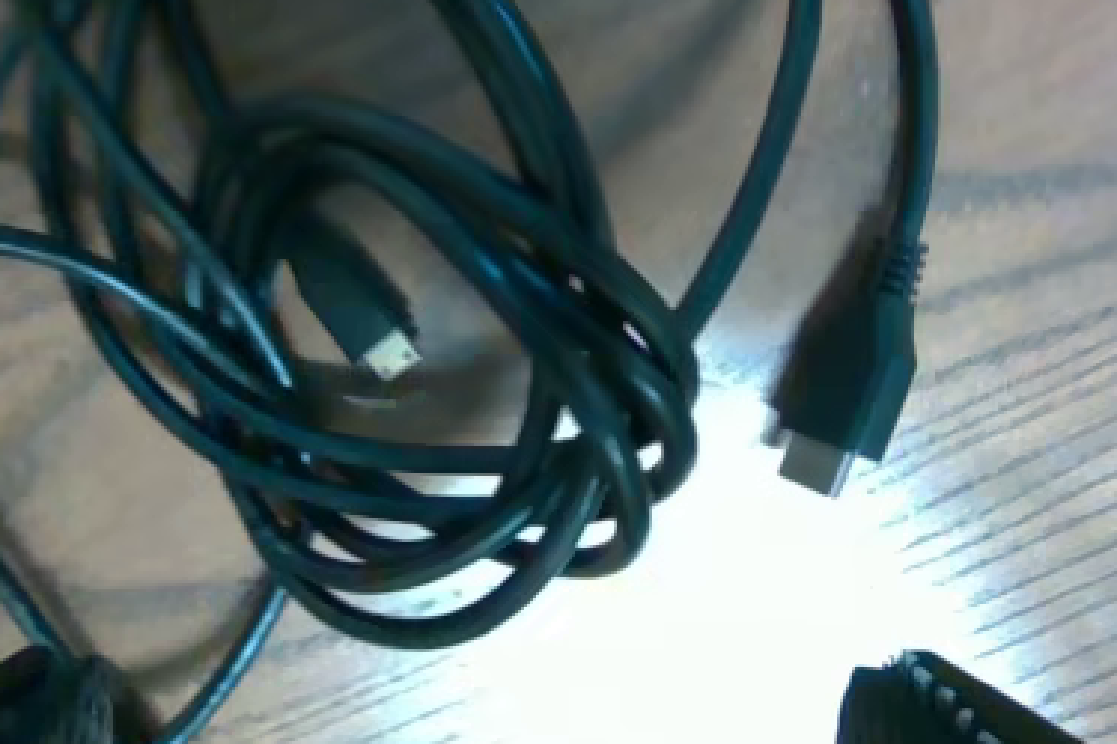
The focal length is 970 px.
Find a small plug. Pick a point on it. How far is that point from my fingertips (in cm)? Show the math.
Where the fingertips would meet: at (470, 709), depth ≈ 9.5 cm
Small plug: at (853, 361), depth ≈ 18.8 cm
Forward = object depth − fingertip depth = 18.8 − 9.5 = 9.3 cm
Right of the fingertips ≈ 7.3 cm
Down from the fingertips ≈ -3.5 cm
Total distance = √(forward² + right² + down²) = √(9.3² + 7.3² + (-3.5)²) = 12.3 cm
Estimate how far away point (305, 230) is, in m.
0.20
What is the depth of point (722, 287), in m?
0.19
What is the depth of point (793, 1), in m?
0.19
